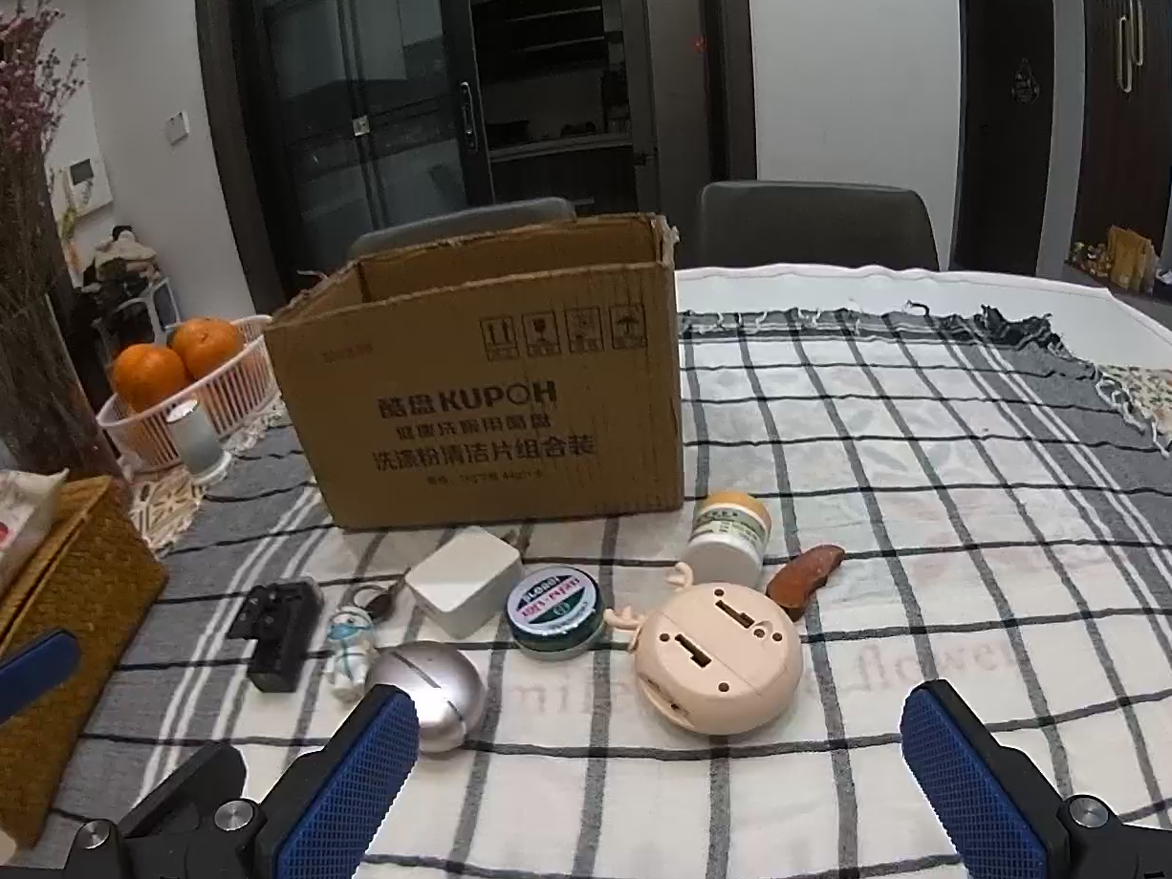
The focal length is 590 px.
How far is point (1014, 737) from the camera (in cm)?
21.6
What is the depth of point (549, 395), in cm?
28.9
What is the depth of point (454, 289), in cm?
25.1
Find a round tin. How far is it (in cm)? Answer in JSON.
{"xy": [554, 612], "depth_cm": 27.3}
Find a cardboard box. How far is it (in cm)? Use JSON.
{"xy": [502, 375], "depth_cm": 28.1}
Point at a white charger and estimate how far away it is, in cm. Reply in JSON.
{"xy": [465, 578], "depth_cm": 29.0}
